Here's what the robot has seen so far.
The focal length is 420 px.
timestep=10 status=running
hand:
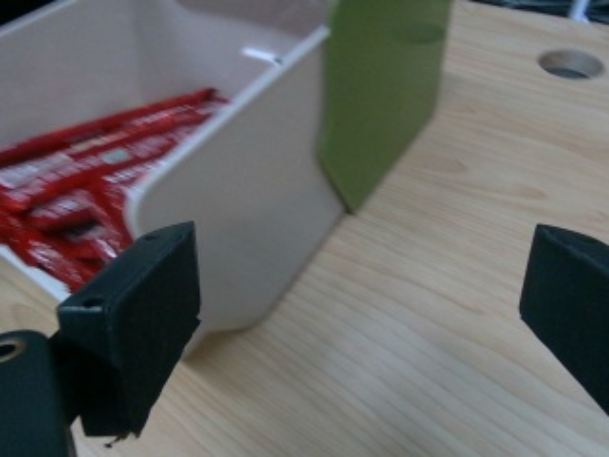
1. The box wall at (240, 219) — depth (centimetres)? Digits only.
16
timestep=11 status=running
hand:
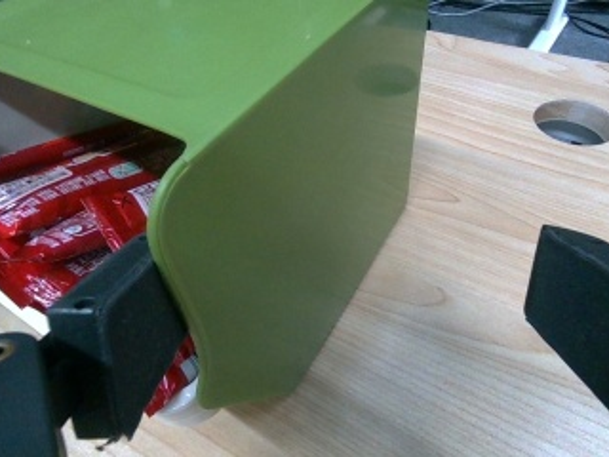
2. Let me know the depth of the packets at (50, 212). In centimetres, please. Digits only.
13
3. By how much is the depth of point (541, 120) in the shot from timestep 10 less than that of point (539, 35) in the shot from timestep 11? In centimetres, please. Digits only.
122
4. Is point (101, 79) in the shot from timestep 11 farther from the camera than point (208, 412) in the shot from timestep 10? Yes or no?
No
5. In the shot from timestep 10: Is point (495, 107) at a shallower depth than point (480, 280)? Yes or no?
No
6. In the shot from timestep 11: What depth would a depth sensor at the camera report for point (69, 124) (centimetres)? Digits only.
17
